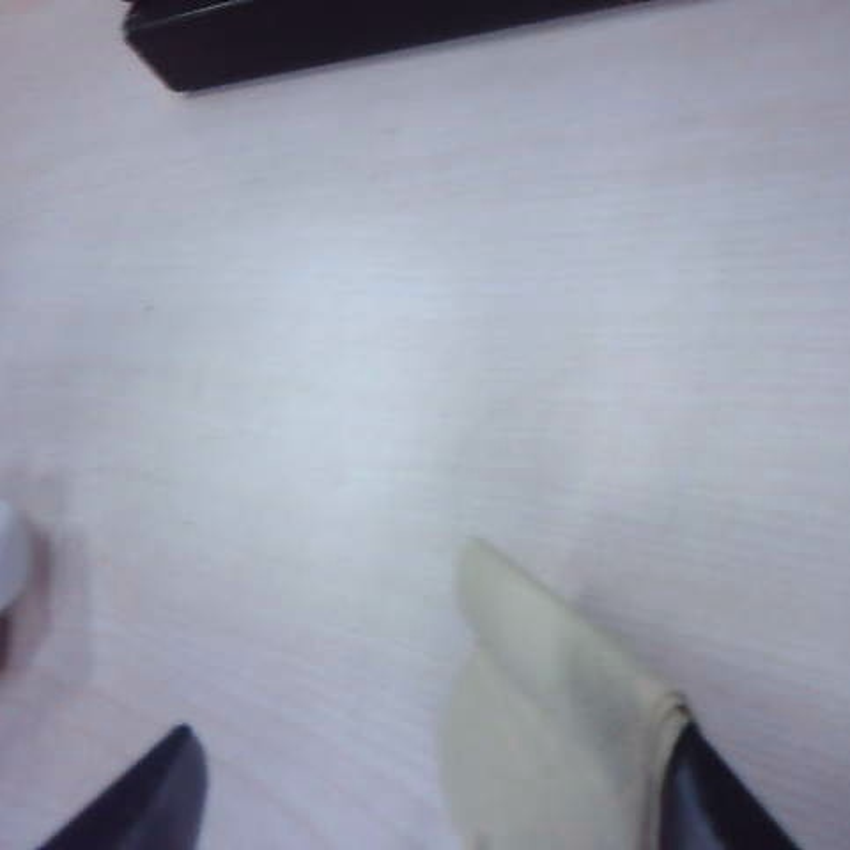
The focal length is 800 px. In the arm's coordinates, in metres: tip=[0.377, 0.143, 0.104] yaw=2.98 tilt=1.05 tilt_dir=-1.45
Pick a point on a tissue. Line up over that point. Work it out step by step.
Tissue: pixel (542, 710)
Where the gripper would land: (612, 760)
Gap right in the image ≈ -0.017 m
Gap up in the image ≈ 0.009 m
Image right, in the arm's axes = (cos(yaw), sin(yaw)) = (cos(2.98), sin(2.98)) = (-0.987, 0.161)
Image up, in the arm's axes = (-sin(yaw), cos(yaw)) = (-0.161, -0.987)
Move = gap right × image right + gap up × image up = -0.017 × (-0.987, 0.161) + 0.009 × (-0.161, -0.987) = (0.015, -0.012) m
Goal = tip + move = (0.377, 0.143) + (0.015, -0.012) = (0.392, 0.131) m
Distance to move = √(0.015² + (-0.012)²) = 0.019 m
Lined up before moving (within 0.02 m)? 0.019 < 0.02, so yes
